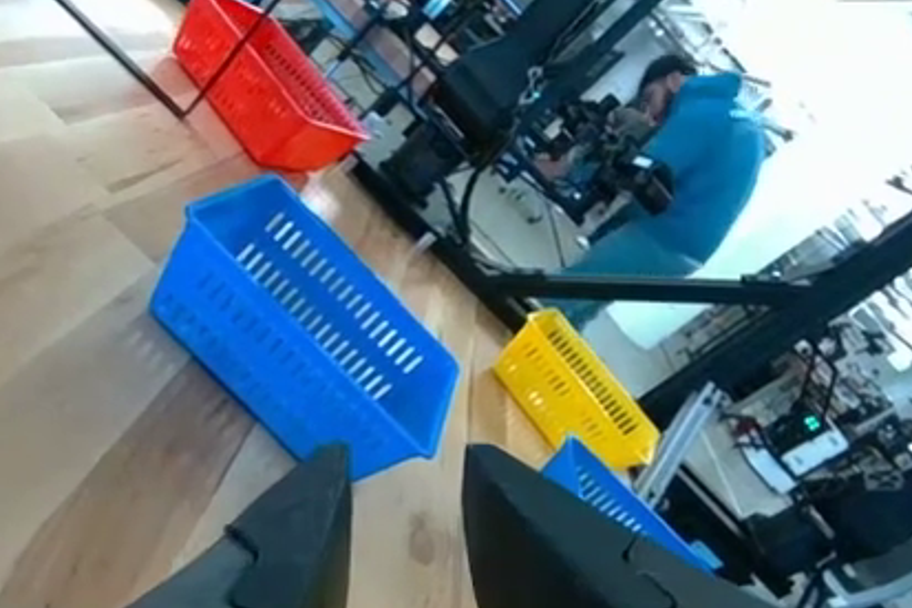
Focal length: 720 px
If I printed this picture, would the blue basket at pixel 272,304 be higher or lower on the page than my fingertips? The blue basket at pixel 272,304 is higher in the picture.
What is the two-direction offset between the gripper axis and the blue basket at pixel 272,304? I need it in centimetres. It's 4.6 cm left and 3.1 cm down in the gripper's frame.
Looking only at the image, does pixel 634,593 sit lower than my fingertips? Yes.
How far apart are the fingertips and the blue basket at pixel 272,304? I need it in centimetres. Something like 21.2 cm.
